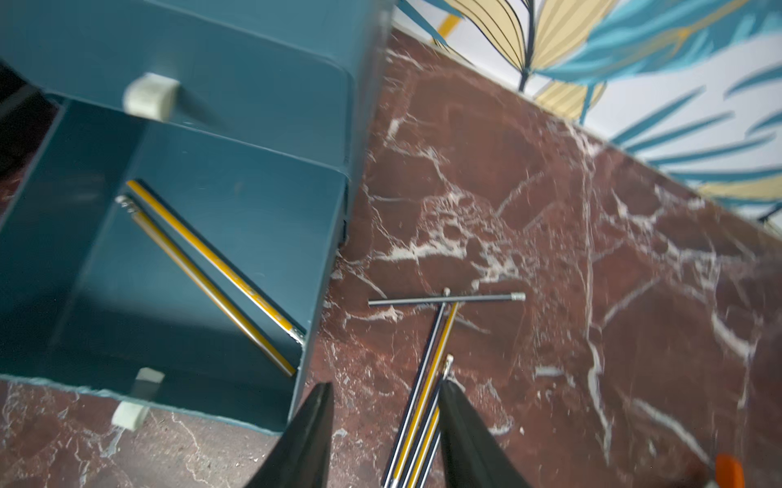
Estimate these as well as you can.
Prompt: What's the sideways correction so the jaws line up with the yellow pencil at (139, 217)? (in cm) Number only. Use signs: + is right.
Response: -19.4

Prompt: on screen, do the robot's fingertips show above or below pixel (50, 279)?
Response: below

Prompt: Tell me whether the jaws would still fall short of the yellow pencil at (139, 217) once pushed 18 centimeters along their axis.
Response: nope

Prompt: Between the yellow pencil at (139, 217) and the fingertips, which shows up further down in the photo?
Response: the fingertips

